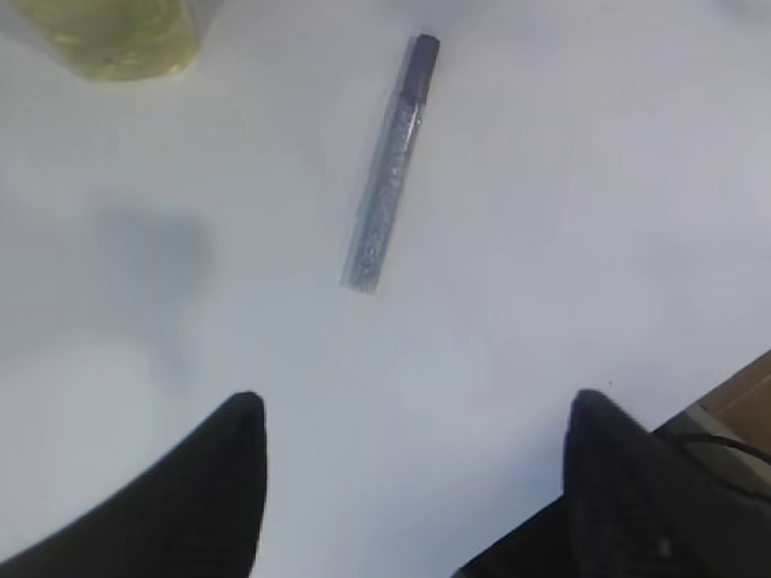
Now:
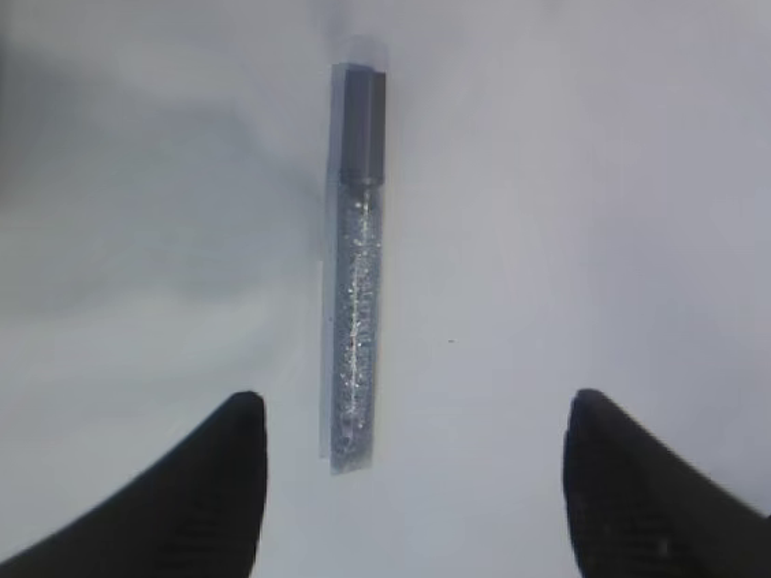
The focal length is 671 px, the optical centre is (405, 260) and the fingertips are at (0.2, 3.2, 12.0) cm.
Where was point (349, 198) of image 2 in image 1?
[405, 104]
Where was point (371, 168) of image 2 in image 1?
[422, 90]
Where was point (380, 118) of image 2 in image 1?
[432, 64]
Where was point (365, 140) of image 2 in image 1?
[422, 73]
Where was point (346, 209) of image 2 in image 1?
[401, 111]
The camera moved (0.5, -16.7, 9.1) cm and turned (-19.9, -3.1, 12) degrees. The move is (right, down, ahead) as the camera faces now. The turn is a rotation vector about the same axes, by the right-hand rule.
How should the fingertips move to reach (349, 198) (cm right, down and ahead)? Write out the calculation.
Match in image 1: (405, 104)
Lens distortion: small
Corrected for the turn = (405, 104) rotated by (19.9, 3.1, -12) degrees = (379, -174)
Parallax in y = -174 - 198 = -372 px
Pixels from centre = -174 - 260 = -434 px
Depth = (focal length × move down - pixels from centre × move ahead) / parallax = (671 × (-16.7) - (-434) × 9.1) / (-372) = (-11205.7 - (-3949.4)) / (-372) = -7256.3 / (-372) = 19.5 cm
Right of the camera = (x - centre x) × depth / focal length = (349 - 405) × 19.5 / 671 = -1.6 cm
Down from the camera = (y - centre y) × depth / focal length = (198 - 260) × 19.5 / 671 = -1.8 cm
Offset = (right, down, depth) - fingertips = (-1.6, -1.8, 19.5) - (0.2, 3.2, 12.0) = (-1.8, -5.0, 7.5) cm
Between the fingers? no
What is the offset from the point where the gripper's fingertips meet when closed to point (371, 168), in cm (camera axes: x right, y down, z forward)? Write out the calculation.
Match in image 1: (422, 90)
Lens distortion: small
Corrected for the turn = (422, 90) rotated by (19.9, 3.1, -12) degrees = (395, -197)
Parallax in y = -197 - 168 = -365 px
Pixels from centre = -197 - 260 = -457 px
Depth = (focal length × move down - pixels from centre × move ahead) / parallax = (671 × (-16.7) - (-457) × 9.1) / (-365) = (-11205.7 - (-4158.7)) / (-365) = -7047 / (-365) = 19.3 cm
Right of the camera = (x - centre x) × depth / focal length = (371 - 405) × 19.3 / 671 = -1.0 cm
Down from the camera = (y - centre y) × depth / focal length = (168 - 260) × 19.3 / 671 = -2.6 cm
Offset = (right, down, depth) - fingertips = (-1.0, -2.6, 19.3) - (0.2, 3.2, 12.0) = (-1.2, -5.8, 7.3) cm
Between the fingers? no
